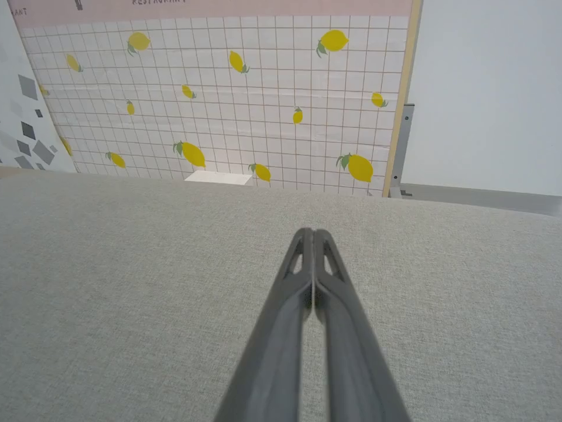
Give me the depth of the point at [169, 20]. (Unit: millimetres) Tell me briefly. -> In this image, the depth of the point at [169, 20] is roughly 848 mm.
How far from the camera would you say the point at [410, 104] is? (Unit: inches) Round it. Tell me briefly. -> The distance between the lens and the point at [410, 104] is 36 in.
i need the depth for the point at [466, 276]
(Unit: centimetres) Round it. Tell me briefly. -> The camera is separated from the point at [466, 276] by 28 cm.
